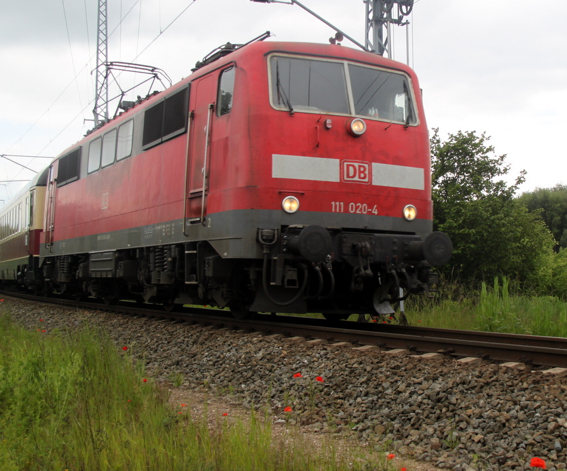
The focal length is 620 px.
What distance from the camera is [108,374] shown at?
562 centimetres

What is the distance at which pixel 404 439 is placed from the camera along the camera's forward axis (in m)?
4.19

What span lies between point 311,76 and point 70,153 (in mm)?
8769

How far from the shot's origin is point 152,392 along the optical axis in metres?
5.29

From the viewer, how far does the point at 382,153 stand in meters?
8.03

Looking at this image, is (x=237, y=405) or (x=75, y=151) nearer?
(x=237, y=405)

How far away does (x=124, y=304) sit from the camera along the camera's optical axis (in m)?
14.1

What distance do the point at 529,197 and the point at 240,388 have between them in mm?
68712

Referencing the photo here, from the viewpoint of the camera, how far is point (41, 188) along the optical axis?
58.9ft

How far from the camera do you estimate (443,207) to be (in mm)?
22321

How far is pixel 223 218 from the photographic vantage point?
7587 millimetres

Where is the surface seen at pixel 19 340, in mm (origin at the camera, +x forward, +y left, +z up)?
(7830, 3324, -1320)

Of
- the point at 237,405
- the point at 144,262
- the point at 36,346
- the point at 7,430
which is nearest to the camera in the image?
the point at 7,430

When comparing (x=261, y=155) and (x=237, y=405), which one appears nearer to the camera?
(x=237, y=405)

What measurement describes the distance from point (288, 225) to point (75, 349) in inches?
109

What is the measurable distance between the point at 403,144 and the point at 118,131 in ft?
19.1

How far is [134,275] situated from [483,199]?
1511 centimetres

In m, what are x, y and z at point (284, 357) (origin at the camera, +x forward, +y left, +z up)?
(6.35, -0.01, -1.25)

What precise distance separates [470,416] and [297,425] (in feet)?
3.84

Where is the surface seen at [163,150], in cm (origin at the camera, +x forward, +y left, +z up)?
(954, 184, 131)

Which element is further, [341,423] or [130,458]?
[341,423]

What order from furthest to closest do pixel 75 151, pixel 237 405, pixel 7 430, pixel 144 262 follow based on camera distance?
1. pixel 75 151
2. pixel 144 262
3. pixel 237 405
4. pixel 7 430

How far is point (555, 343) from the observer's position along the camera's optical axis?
6.14 meters
